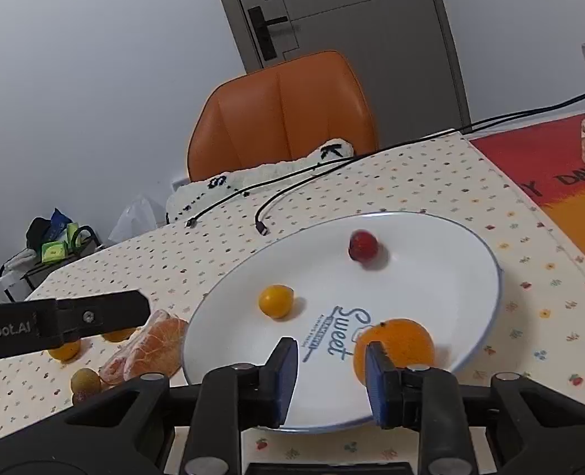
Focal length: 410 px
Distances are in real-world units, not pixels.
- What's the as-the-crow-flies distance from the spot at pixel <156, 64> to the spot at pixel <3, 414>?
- 163.4 cm
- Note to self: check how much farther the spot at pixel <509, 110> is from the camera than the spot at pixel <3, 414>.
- 96.6 cm
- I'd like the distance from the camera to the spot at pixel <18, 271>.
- 180.3 cm
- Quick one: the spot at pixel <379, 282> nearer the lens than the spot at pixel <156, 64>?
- yes
